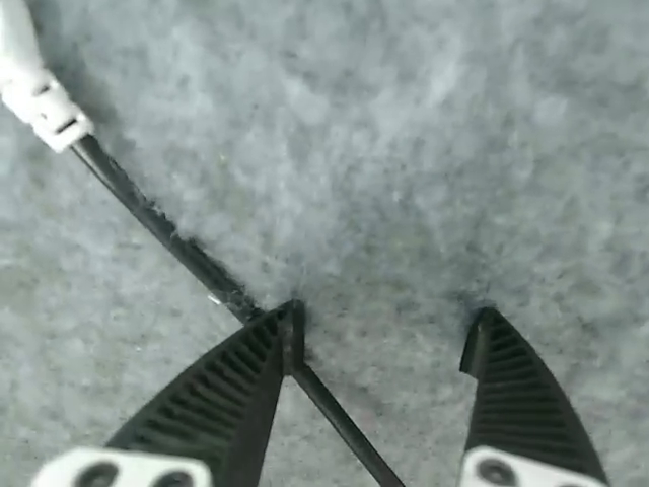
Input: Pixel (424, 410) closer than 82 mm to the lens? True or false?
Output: false
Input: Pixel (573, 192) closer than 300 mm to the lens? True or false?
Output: true
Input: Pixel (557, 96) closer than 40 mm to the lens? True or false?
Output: false
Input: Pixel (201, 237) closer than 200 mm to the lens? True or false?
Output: true
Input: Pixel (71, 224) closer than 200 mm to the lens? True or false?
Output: true
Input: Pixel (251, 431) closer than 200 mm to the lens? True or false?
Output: true
